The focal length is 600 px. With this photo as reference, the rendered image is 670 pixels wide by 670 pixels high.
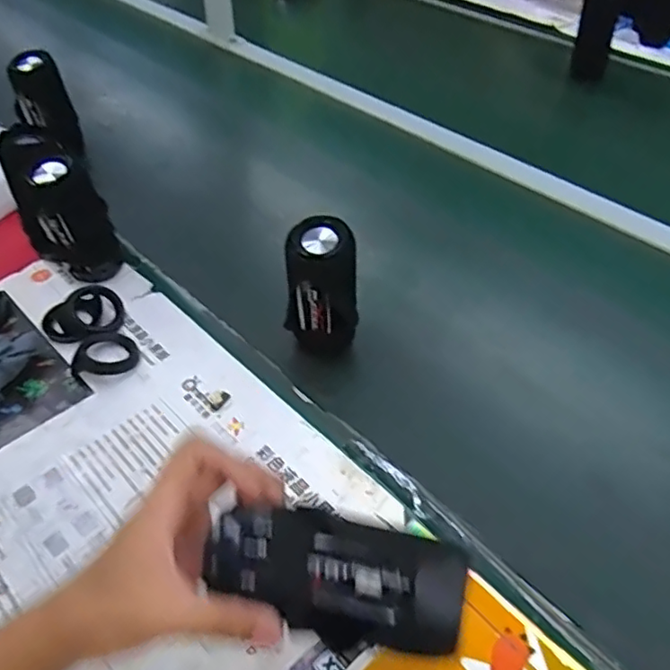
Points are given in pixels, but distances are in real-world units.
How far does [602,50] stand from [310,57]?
2.881 ft

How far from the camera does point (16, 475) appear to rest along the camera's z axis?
527 millimetres

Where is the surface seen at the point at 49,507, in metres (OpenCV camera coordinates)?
(-0.241, 0.146, 0.508)

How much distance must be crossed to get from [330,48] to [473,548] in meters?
1.625

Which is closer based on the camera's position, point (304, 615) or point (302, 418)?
point (304, 615)

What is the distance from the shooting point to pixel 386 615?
312 mm

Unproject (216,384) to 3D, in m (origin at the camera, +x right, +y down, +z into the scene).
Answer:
(-0.118, 0.050, 0.601)

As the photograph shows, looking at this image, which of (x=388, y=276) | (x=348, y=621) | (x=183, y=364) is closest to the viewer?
(x=348, y=621)

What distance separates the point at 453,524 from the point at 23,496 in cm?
36.4

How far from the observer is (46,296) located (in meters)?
0.718

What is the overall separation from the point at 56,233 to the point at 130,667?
0.438 m

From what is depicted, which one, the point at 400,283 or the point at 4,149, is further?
the point at 400,283

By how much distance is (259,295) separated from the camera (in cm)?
135.8

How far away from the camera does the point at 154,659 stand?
16.74 inches

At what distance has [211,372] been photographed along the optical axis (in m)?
0.610

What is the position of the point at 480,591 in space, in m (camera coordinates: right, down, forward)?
(0.109, 0.193, 0.452)

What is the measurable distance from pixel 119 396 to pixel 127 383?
18 millimetres

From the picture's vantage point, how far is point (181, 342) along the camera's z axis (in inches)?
25.15

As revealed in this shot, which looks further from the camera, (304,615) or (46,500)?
(46,500)

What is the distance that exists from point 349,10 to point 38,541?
1.613 meters

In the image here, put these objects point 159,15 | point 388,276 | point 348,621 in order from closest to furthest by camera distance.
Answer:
point 348,621 → point 388,276 → point 159,15

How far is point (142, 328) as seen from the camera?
0.660 m

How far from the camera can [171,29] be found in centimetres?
149.4
